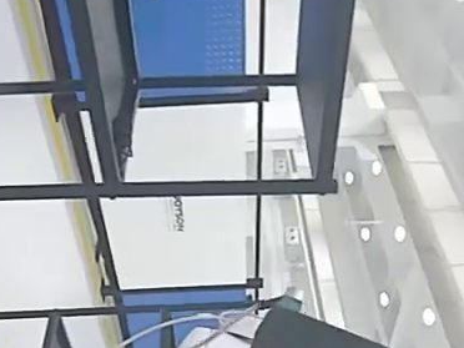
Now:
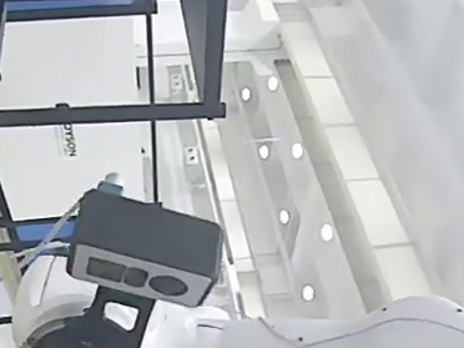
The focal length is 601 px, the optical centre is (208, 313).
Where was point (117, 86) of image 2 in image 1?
[229, 166]
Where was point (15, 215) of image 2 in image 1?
[122, 284]
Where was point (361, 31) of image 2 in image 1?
out of view
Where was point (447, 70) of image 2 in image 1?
out of view
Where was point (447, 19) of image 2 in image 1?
out of view
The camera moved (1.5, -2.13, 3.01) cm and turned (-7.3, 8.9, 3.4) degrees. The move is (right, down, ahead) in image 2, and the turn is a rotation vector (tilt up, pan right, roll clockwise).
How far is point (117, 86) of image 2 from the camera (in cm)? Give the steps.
Match in image 1: (229, 166)
Lens distortion: small
With the camera's turn undone = (229, 166) rotated by (7.3, -8.9, -3.4) degrees = (123, 82)
Parallax in x = 123 - 117 = 6 px, too small to triangulate
Depth by eye ≈ 329.6 cm
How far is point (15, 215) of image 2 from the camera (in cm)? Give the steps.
Match in image 1: (122, 284)
Lens distortion: small
With the camera's turn undone = (122, 284) rotated by (7.3, -8.9, -3.4) degrees = (18, 212)
Parallax in x = 18 - 15 = 3 px, too small to triangulate
Depth by eye ≈ 373.4 cm
